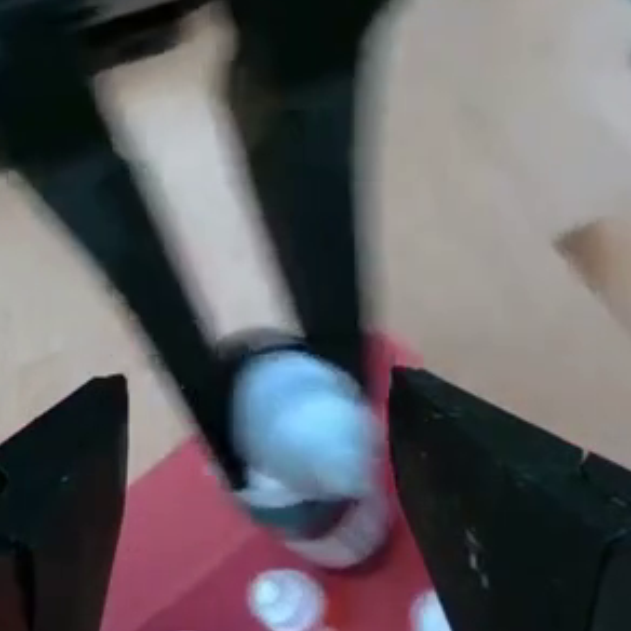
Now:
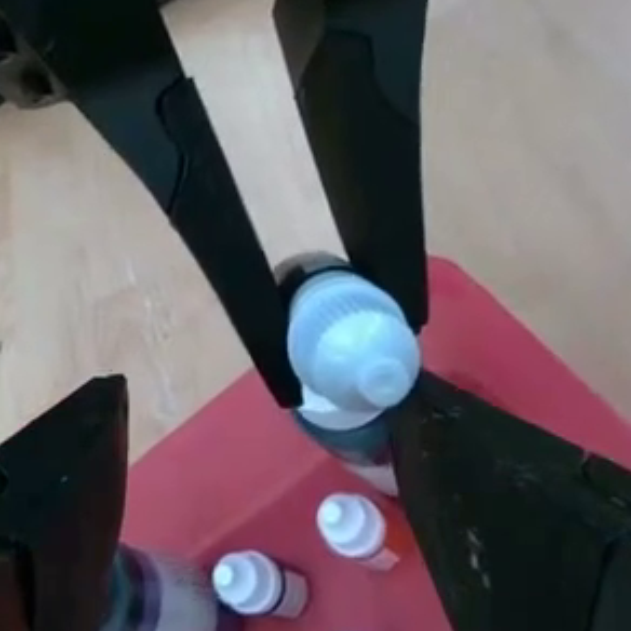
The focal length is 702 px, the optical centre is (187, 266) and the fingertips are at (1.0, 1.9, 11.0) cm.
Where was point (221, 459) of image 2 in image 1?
[151, 536]
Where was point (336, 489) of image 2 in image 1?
[270, 566]
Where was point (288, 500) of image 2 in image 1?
[219, 581]
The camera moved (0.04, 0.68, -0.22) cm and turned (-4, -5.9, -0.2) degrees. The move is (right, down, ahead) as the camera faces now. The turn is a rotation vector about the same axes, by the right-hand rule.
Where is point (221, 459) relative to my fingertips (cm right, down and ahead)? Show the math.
Same point in image 1: (151, 536)
Lens distortion: small, but the shift is too small to rely on once the turn is undone
Depth ≈ 21.9 cm
Right of the camera = (x - centre x) · depth / focal length = (221 - 187) · 21.9 / 702 = 1.1 cm
Down from the camera = (y - centre y) · depth / focal length = (459 - 266) · 21.9 / 702 = 6.0 cm
Offset = (right, down, depth) - fingertips = (1.1, 6.0, 21.9) - (1.0, 1.9, 11.0) = (0.1, 4.1, 10.9) cm
Between the fingers? no
